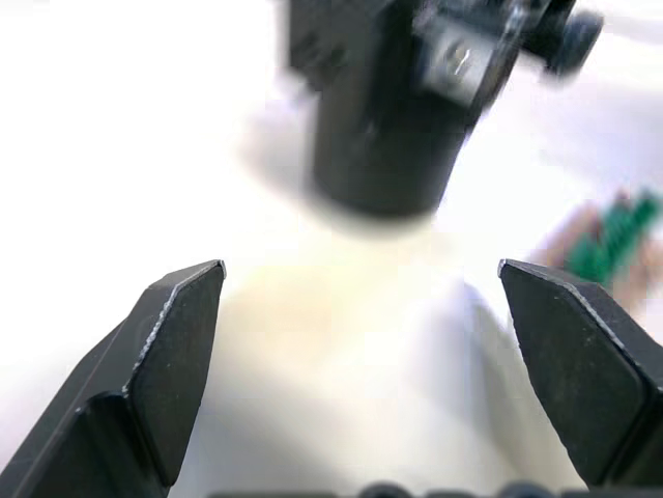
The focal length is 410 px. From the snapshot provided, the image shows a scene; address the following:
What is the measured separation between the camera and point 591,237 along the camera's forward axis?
11.9 cm

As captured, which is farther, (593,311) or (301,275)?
(301,275)

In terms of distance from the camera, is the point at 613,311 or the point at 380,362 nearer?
the point at 613,311

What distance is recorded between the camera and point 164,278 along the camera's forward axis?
0.274ft

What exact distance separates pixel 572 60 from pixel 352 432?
0.093m

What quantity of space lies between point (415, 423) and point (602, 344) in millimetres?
38

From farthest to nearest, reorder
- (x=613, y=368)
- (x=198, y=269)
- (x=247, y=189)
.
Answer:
(x=247, y=189) → (x=198, y=269) → (x=613, y=368)

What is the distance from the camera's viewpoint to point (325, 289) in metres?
0.104

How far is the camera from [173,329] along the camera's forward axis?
71 mm

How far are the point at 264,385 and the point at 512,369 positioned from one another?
5.6 cm

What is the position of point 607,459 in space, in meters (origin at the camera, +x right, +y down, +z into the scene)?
(0.044, 0.033, 0.063)

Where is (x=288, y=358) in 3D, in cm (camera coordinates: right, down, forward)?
(-0.9, 2.5, 9.1)

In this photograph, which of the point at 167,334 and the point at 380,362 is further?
the point at 380,362

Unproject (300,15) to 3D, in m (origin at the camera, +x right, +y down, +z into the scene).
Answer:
(-0.007, -0.052, 0.092)

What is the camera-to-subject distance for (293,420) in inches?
3.23

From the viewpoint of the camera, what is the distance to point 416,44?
0.270ft

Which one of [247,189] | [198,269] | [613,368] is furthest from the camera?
[247,189]

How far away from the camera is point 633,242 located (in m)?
0.112

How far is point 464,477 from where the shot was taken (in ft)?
0.252

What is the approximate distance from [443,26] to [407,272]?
5.9cm

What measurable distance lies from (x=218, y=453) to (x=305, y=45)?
0.294ft

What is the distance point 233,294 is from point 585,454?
0.079 meters

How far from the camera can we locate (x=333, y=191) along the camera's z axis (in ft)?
0.415
